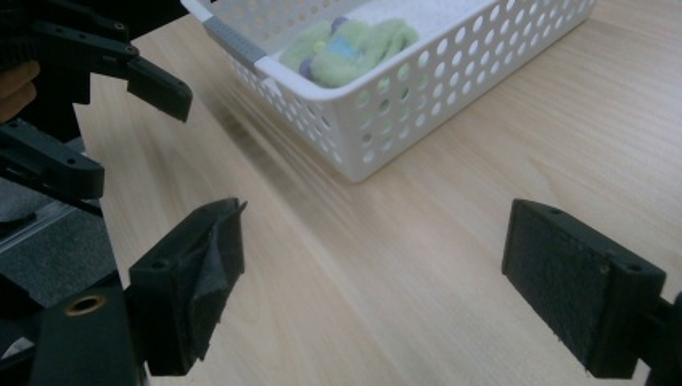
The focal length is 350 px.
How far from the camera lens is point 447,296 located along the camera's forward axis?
0.185 metres

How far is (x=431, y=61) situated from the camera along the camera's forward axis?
197 mm

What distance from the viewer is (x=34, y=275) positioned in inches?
42.71

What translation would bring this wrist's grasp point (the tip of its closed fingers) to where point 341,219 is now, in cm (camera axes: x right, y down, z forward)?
(-0.8, 1.1, 11.3)

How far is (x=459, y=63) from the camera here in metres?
0.215

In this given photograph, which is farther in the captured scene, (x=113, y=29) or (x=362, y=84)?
(x=113, y=29)

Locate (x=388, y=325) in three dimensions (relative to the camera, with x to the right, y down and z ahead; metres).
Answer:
(0.025, 0.069, 0.182)

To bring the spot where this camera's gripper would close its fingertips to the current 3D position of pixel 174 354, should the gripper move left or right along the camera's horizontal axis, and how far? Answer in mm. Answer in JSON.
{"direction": "left", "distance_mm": 40}

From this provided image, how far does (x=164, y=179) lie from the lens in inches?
10.92

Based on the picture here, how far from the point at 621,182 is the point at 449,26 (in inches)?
5.41

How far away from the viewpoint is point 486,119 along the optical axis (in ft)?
0.827

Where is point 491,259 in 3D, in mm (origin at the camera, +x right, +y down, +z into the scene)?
(83, 37, 193)

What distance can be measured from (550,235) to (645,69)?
266mm

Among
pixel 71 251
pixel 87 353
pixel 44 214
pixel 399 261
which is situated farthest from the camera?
pixel 44 214

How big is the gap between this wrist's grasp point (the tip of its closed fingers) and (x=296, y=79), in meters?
0.099

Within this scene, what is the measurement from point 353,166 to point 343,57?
0.092 m

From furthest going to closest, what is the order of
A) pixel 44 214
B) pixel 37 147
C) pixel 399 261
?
pixel 44 214 > pixel 399 261 > pixel 37 147

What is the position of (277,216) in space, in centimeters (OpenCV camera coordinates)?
(-4.2, 1.6, 23.6)

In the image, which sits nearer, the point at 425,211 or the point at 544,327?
the point at 544,327

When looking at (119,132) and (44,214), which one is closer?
(119,132)

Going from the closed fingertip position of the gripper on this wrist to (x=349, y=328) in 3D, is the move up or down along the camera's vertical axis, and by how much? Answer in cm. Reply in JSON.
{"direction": "down", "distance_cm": 6.5}

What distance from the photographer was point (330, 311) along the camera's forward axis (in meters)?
0.192

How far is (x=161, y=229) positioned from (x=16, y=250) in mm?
1327

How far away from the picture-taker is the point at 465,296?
183 millimetres

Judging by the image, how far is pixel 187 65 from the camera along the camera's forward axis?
374mm

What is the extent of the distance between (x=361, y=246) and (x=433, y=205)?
0.053m

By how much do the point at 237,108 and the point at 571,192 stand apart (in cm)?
26.5
